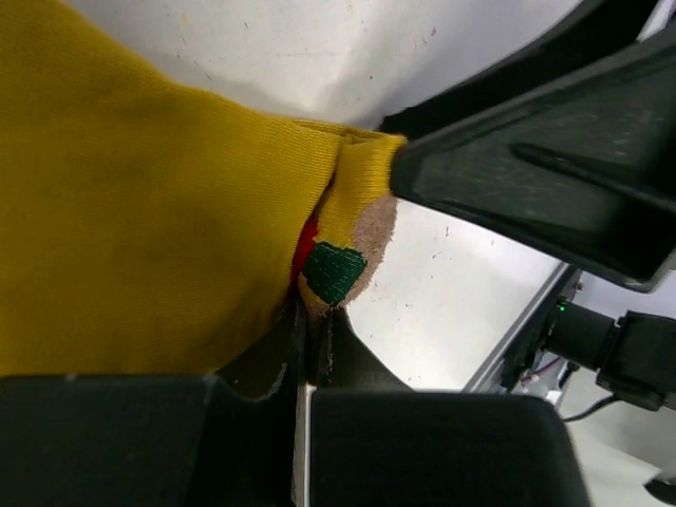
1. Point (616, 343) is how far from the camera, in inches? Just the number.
16.2
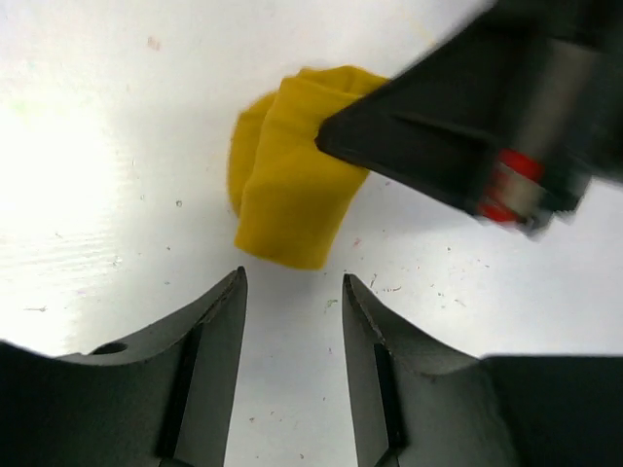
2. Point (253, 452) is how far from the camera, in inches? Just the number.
8.5
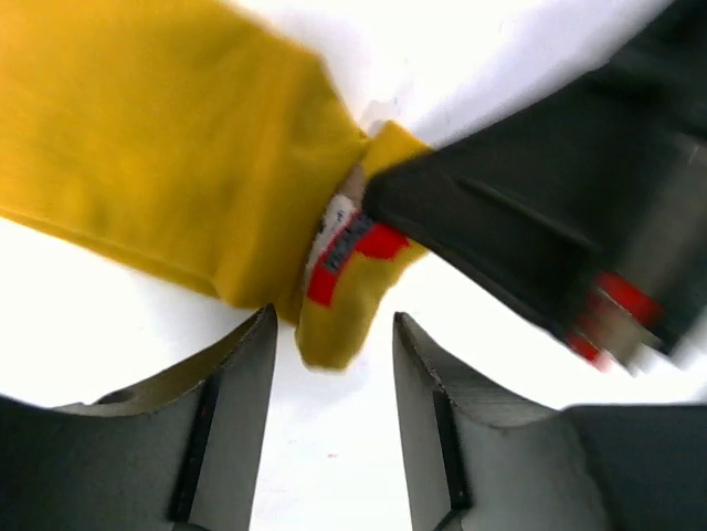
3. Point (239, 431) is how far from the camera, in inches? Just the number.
4.0
